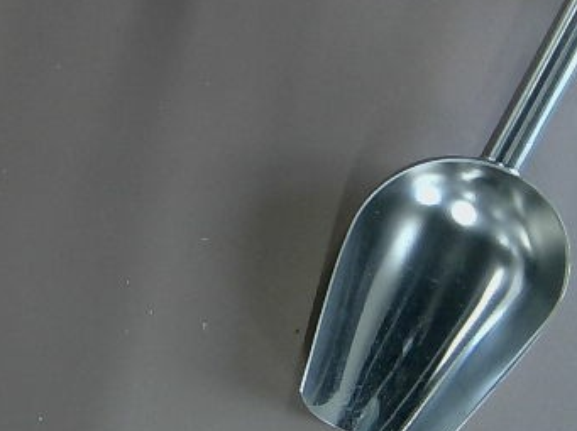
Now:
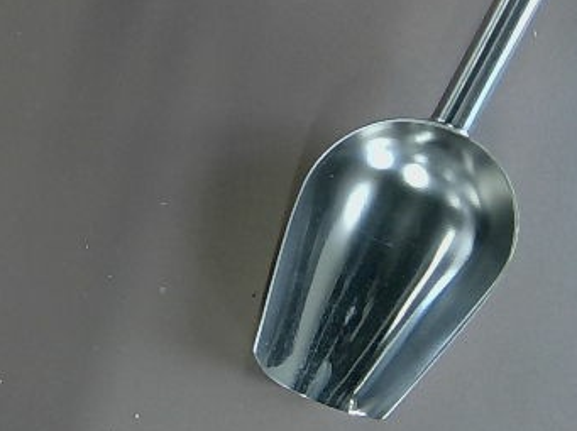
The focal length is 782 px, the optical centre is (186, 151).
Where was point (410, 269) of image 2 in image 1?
[458, 307]
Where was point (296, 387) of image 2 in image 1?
[342, 425]
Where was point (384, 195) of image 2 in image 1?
[432, 232]
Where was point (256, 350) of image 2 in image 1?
[302, 389]
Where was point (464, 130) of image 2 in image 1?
[515, 170]
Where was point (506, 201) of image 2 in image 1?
[558, 241]
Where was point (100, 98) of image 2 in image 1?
[141, 132]
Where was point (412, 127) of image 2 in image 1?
[461, 166]
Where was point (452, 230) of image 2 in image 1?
[501, 269]
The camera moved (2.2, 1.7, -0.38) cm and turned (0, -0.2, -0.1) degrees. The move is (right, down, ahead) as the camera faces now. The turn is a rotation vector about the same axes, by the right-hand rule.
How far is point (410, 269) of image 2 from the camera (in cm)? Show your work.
Match in image 1: (458, 307)
Lens distortion: small
Without the rotation = (458, 307) rotated by (0, 0.2, 0.1) degrees = (461, 308)
Shift in x = 461 - 410 = 51 px
Pixels from centre = 461 - 186 = 275 px
Depth = (focal length * move right - pixels from centre * move ahead) / shift = (782 * 2.2 - 275 * (-0.38)) / 51 = (1720.4 - (-104.5)) / 51 = 1824.9 / 51 = 35.8 cm
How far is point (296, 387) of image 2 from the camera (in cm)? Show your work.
Match in image 1: (342, 425)
Lens distortion: small
Without the rotation = (342, 425) rotated by (0, 0.2, 0.1) degrees = (344, 425)
Shift in x = 344 - 296 = 48 px
Pixels from centre = 344 - 186 = 158 px
Depth = (focal length * move right - pixels from centre * move ahead) / shift = (782 * 2.2 - 158 * (-0.38)) / 48 = (1720.4 - (-60.04)) / 48 = 1780.44 / 48 = 37.1 cm
